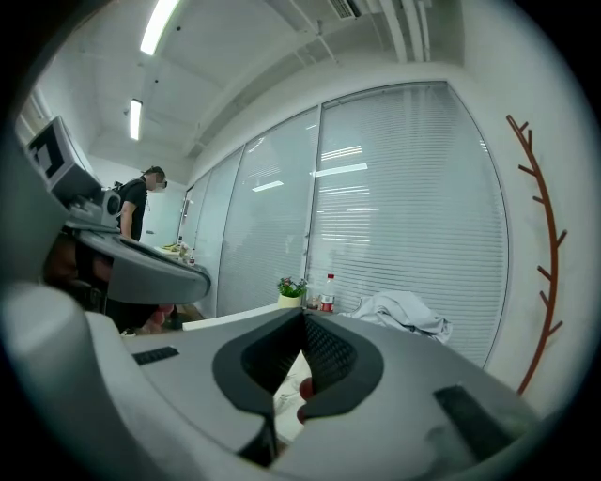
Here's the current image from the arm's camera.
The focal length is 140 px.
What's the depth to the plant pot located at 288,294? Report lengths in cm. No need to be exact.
Maybe 72 centimetres.
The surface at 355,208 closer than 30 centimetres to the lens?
No.
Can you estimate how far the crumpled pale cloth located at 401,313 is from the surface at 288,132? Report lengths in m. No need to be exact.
About 1.53 metres, straight-line.
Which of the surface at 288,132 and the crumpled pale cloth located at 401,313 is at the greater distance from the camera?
the surface at 288,132
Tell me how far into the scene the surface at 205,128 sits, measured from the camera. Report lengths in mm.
I'd estimate 2271 millimetres.
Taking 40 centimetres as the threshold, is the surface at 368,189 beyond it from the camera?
Yes.
